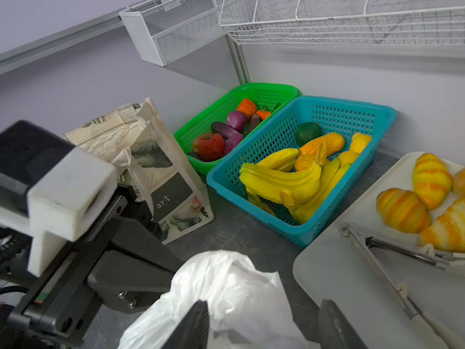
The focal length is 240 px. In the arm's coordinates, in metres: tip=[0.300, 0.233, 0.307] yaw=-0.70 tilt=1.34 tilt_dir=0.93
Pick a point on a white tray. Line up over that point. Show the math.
White tray: at (343, 267)
Going straight down, the gripper lands: below the image
Gap right in the image ≈ 0.067 m
Gap up in the image ≈ 0.170 m
Image right, in the arm's axes = (cos(yaw), sin(yaw)) = (cos(-0.70), sin(-0.70)) = (0.765, -0.644)
Image up, in the arm's axes = (-sin(yaw), cos(yaw)) = (0.644, 0.765)
Move = gap right * image right + gap up * image up = 0.067 * (0.765, -0.644) + 0.170 * (0.644, 0.765) = (0.161, 0.087) m
Target = tip + move = (0.300, 0.233) + (0.161, 0.087) = (0.461, 0.320) m
Length of the move = sqrt(0.161^2 + 0.087^2) = 0.183 m
Lined up to begin with (within 0.02 m)? 0.183 >= 0.02, so no
